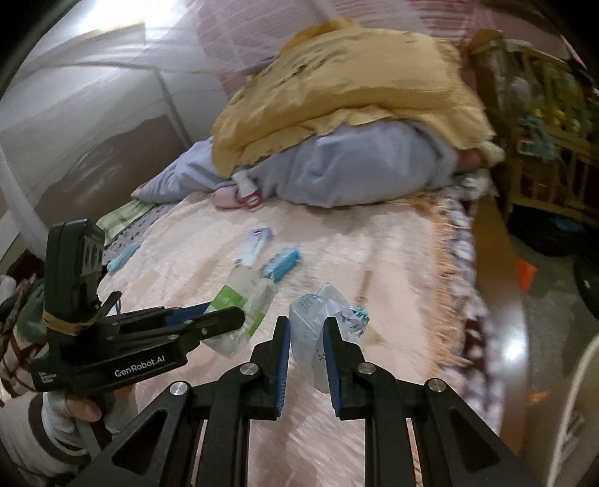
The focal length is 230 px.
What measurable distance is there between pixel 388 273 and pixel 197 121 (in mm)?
2267

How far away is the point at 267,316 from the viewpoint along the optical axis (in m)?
0.299

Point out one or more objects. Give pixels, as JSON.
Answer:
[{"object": "crumpled clear wrapper", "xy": [318, 315]}]

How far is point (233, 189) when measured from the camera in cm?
60.3

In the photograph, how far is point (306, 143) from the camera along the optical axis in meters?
0.392

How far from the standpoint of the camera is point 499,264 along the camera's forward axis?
0.211 meters

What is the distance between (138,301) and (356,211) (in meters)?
0.523

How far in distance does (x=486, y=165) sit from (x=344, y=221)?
305mm

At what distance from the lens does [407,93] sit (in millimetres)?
247

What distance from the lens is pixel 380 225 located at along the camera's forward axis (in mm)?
324

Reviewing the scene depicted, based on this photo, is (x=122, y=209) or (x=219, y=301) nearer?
(x=219, y=301)

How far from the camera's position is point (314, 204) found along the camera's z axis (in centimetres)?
39.9

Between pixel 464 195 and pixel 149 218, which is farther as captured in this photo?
pixel 149 218

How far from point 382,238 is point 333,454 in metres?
0.269

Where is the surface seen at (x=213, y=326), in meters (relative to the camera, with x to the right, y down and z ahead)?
(-0.064, 0.044, 0.156)

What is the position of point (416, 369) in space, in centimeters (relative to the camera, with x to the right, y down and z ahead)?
(9.9, 8.9, 16.6)

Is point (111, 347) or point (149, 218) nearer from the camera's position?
point (111, 347)

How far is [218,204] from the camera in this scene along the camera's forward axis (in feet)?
2.206
